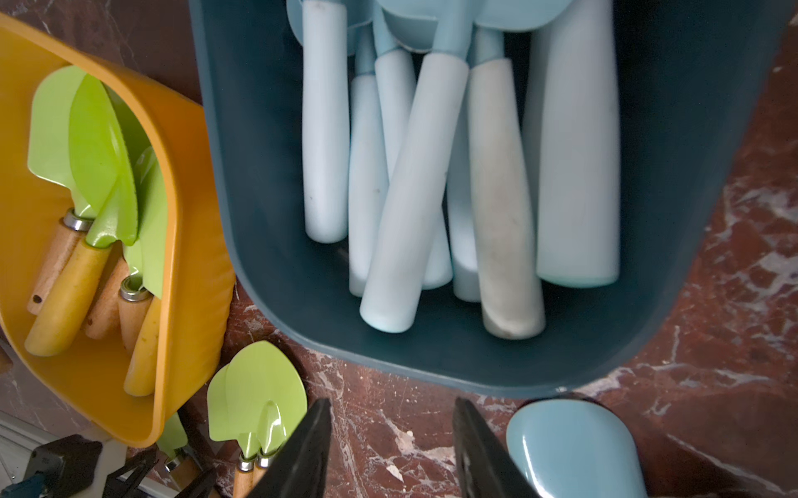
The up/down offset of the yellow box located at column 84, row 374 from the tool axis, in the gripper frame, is 3.8 inches down.
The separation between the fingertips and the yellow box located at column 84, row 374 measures 11.1 inches.
